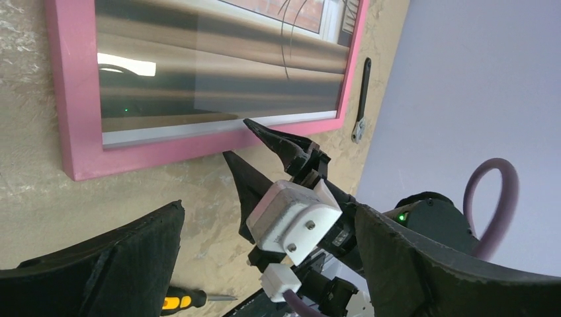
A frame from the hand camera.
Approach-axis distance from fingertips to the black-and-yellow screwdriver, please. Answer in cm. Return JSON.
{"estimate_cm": 1.7}
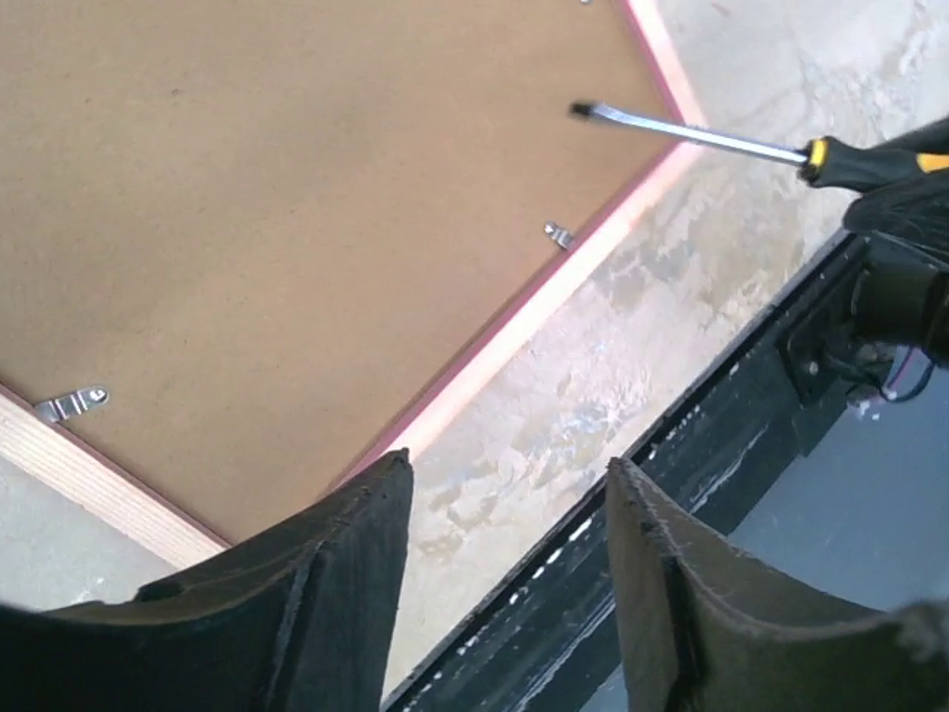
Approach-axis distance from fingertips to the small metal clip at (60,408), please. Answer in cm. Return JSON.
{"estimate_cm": 5.6}
